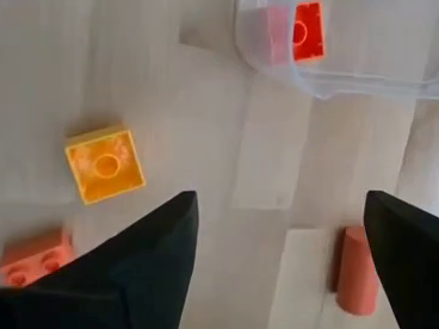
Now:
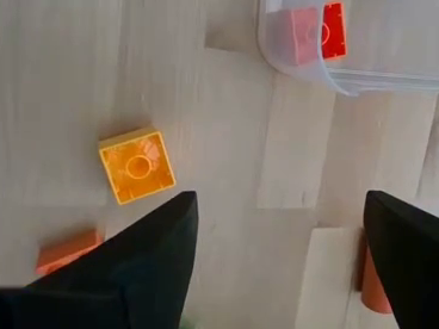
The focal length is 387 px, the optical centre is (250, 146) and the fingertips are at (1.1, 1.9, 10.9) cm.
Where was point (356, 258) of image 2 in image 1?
[331, 259]
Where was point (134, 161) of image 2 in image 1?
[102, 160]
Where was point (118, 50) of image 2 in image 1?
[87, 47]
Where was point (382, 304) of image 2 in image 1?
[358, 305]
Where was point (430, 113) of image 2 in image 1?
[409, 116]
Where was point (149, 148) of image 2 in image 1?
[118, 146]
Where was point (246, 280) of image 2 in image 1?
[219, 281]
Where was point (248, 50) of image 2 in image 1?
[224, 48]
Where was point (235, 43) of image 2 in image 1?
[211, 41]
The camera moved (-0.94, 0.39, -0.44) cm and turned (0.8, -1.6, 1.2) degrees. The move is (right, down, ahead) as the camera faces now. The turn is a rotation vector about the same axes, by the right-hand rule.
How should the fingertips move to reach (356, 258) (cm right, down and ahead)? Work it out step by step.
In image 1: (331, 259)
Lens distortion: small
With the camera's turn undone = (331, 259) rotated by (-0.8, 1.6, -1.2) degrees = (345, 264)
Disparity in x = 345 - 356 = -11 px
Pixels from centre = 345 - 250 = 95 px
Depth = (focal length × move right - pixels from centre × move ahead) / disparity = (387 × (-0.94) - 95 × (-0.44)) / (-11) = (-363.78 - (-41.8)) / (-11) = -321.98 / (-11) = 29.3 cm
Right of the camera = (x - centre x) × depth / focal length = (356 - 250) × 29.3 / 387 = 8.0 cm
Down from the camera = (y - centre y) × depth / focal length = (258 - 146) × 29.3 / 387 = 8.5 cm
From the fingertips = (right, down, depth) - fingertips = (8.0, 8.5, 29.3) - (1.1, 1.9, 10.9) = (6.9, 6.6, 18.4) cm
Between the fingers? no
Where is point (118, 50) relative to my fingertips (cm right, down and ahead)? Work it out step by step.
In image 1: (87, 47)
Lens distortion: small
With the camera's turn undone = (87, 47) rotated by (-0.8, 1.6, -1.2) degrees = (98, 57)
Disparity in x = 98 - 118 = -20 px
Pixels from centre = 98 - 250 = -152 px
Depth = (focal length × move right - pixels from centre × move ahead) / disparity = (387 × (-0.94) - (-152) × (-0.44)) / (-20) = (-363.78 - 66.88) / (-20) = -430.66 / (-20) = 21.5 cm
Right of the camera = (x - centre x) × depth / focal length = (118 - 250) × 21.5 / 387 = -7.3 cm
Down from the camera = (y - centre y) × depth / focal length = (50 - 146) × 21.5 / 387 = -5.3 cm
From the fingertips = (right, down, depth) - fingertips = (-7.3, -5.3, 21.5) - (1.1, 1.9, 10.9) = (-8.4, -7.2, 10.6) cm
Between the fingers? no
